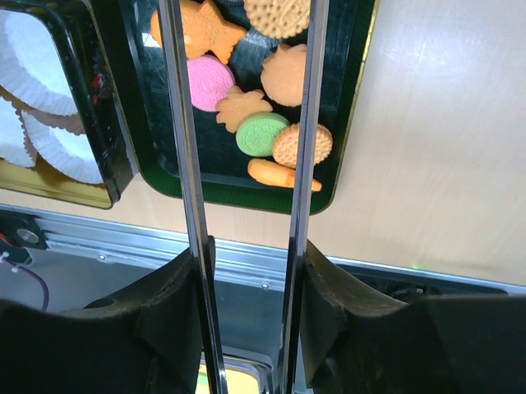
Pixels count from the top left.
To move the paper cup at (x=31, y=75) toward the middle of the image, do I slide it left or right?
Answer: Right
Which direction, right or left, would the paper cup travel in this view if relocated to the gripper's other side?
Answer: Right
